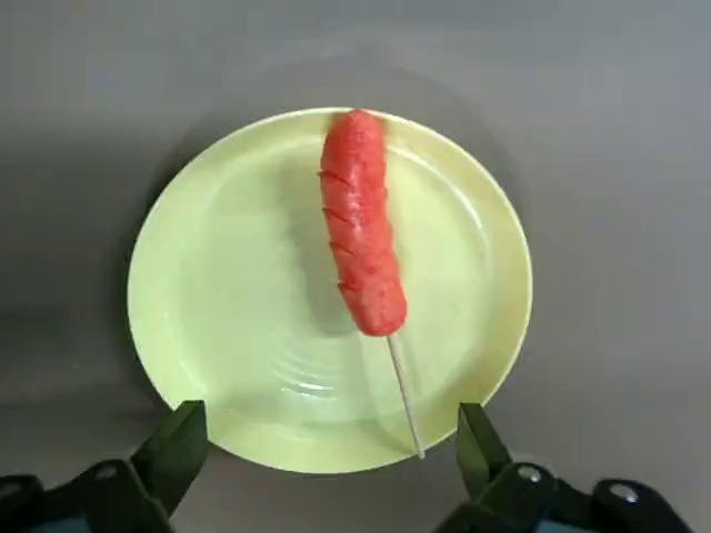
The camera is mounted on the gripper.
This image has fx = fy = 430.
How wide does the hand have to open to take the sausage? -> 1.0 inches.
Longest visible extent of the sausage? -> 3.6 inches.
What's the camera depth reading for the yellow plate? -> 8.6 inches.
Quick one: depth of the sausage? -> 6.9 inches.
